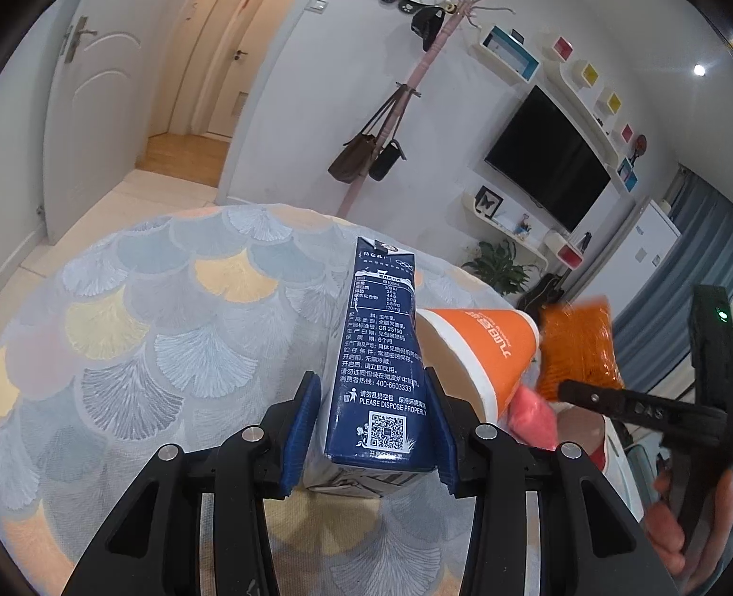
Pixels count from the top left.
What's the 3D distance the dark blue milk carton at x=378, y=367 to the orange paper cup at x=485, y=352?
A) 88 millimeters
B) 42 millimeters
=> A) 88 millimeters
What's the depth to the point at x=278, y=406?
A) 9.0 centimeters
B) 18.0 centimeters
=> A) 9.0 centimeters
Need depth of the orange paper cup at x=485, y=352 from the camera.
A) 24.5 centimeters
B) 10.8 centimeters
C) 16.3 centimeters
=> C) 16.3 centimeters
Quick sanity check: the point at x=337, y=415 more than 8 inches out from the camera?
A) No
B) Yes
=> A) No
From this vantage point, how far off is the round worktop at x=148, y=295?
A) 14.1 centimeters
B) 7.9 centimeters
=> A) 14.1 centimeters
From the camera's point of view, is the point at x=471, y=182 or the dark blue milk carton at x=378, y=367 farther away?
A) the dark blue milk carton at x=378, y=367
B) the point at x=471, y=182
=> B) the point at x=471, y=182
